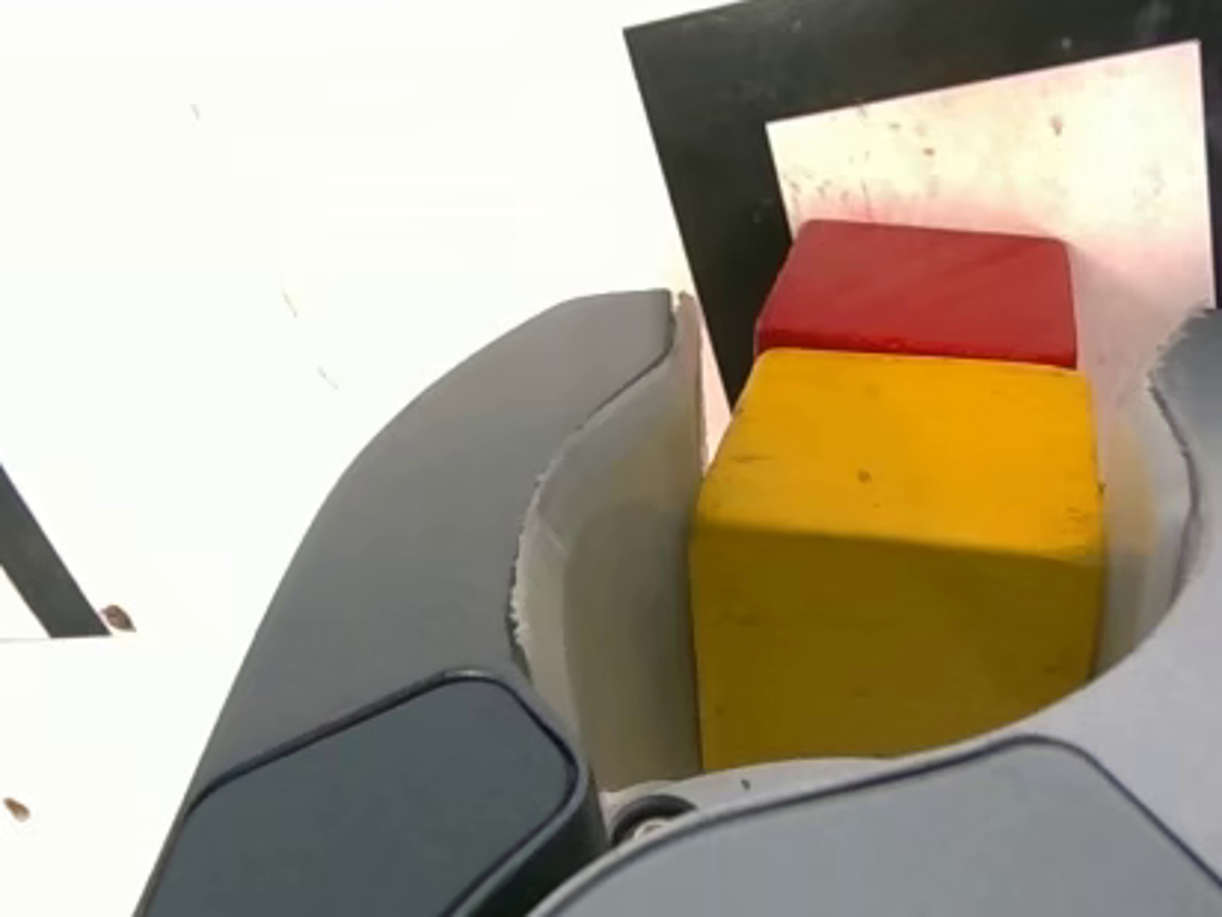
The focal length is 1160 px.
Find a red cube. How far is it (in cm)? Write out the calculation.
Location: (861, 286)
Edges: (774, 285), (1070, 299)
Span in the image = sqrt((1070 - 774)^2 + (299 - 285)^2) = 296 px
Real span ≈ 3.9 cm
Depth = focal length * real span / span in the image = 1160 * 3.9 / 296 = 15.3 cm
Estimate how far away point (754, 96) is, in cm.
17.4
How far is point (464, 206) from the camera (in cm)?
19.5
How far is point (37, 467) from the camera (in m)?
0.254
